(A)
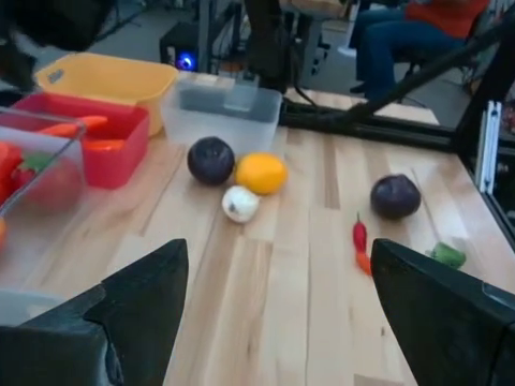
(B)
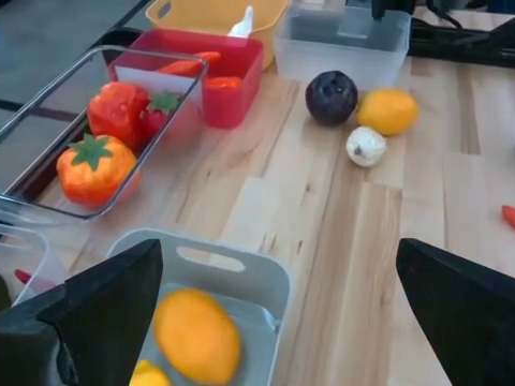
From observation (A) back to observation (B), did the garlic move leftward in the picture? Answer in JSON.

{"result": "no"}

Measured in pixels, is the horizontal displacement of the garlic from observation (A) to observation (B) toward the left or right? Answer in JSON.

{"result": "right"}

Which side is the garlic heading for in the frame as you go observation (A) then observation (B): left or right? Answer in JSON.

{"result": "right"}

